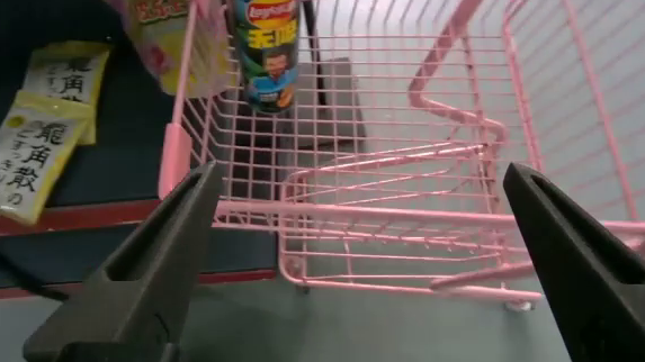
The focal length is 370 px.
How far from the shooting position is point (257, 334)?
3.082 ft

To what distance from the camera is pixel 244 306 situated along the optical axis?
0.96 meters

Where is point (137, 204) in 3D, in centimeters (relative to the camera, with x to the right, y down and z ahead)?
(-26.5, 3.4, 53.7)

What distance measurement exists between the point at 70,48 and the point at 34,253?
0.59 meters

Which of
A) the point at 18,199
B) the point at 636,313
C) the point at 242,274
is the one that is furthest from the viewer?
the point at 242,274

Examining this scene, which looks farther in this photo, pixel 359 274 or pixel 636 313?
pixel 359 274

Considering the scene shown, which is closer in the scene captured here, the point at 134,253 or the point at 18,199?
the point at 134,253

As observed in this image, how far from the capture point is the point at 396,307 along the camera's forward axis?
0.95m

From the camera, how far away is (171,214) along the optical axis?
9.4 cm

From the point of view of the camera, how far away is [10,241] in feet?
3.09

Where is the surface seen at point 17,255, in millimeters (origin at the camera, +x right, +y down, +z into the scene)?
(-755, 186, 933)

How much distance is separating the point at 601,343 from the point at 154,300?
92mm

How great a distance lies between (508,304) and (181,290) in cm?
101.7

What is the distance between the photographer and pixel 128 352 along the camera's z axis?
61mm

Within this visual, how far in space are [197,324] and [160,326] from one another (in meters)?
0.98

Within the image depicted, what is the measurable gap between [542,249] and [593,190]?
120.4 centimetres

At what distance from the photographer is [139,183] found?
54.3 cm

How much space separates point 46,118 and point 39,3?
167 mm

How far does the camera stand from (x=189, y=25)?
0.37 m

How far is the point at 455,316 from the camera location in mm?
936

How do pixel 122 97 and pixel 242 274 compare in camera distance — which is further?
pixel 242 274

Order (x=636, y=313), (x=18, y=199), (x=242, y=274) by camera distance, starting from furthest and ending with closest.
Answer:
(x=242, y=274) > (x=18, y=199) > (x=636, y=313)

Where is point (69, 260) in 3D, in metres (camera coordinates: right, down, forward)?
(-0.622, 0.196, 0.921)
